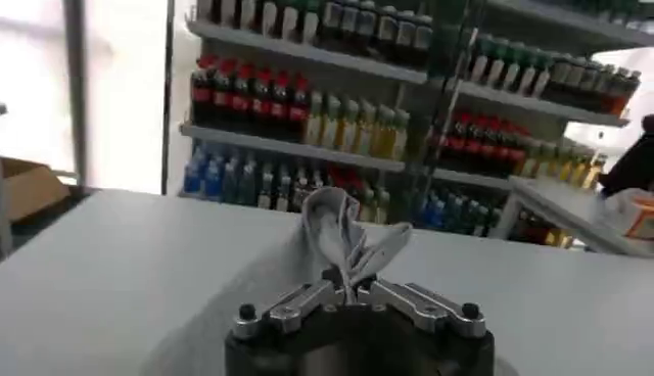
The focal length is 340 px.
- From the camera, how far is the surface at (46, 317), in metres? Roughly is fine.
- 0.3 m
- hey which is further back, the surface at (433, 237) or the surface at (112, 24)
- the surface at (112, 24)
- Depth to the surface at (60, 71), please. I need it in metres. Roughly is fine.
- 1.7 m
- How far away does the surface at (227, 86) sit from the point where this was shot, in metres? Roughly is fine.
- 1.2 m
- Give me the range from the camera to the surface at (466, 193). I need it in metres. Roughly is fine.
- 1.6 m
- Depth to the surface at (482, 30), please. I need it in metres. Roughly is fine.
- 1.5 m
